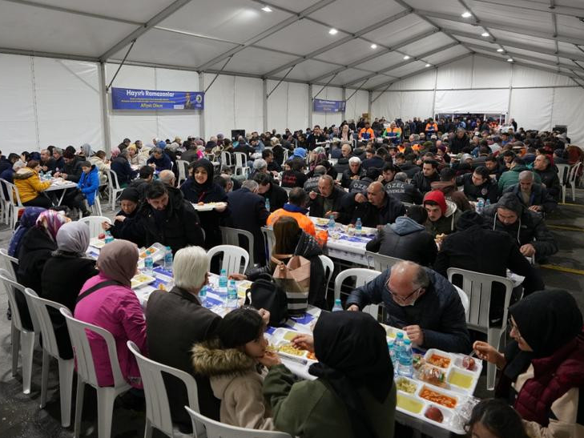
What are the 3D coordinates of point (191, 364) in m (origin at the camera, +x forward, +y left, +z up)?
(2.18, 0.53, -0.75)

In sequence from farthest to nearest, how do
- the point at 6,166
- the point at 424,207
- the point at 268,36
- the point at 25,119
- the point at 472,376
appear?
the point at 268,36
the point at 25,119
the point at 6,166
the point at 424,207
the point at 472,376

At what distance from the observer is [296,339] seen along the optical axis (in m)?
2.52

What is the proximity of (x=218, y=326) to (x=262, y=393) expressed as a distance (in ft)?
1.24

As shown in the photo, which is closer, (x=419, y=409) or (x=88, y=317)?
(x=419, y=409)

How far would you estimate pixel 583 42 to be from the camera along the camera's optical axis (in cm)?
1216

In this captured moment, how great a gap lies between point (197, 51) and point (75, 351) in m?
12.9

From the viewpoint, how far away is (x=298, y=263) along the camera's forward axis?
3.03 meters

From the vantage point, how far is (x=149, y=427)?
98.0 inches

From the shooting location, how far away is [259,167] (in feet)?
24.4

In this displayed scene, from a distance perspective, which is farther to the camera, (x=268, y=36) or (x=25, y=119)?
(x=268, y=36)

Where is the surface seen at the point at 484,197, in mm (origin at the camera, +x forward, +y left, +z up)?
(7093, -3099, 363)

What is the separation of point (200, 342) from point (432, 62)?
27.6m

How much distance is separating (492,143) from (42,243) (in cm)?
1293

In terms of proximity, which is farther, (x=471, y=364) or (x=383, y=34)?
(x=383, y=34)

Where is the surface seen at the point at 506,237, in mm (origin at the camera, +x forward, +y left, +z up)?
(3606, -1745, -144)

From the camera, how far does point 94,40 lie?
35.5ft

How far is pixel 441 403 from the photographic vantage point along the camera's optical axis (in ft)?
7.00

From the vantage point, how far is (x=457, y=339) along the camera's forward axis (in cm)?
265

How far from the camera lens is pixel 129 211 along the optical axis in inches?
187

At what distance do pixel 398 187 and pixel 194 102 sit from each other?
36.3 ft

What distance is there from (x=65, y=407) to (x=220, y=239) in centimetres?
274

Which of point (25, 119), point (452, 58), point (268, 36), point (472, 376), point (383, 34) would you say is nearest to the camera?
point (472, 376)
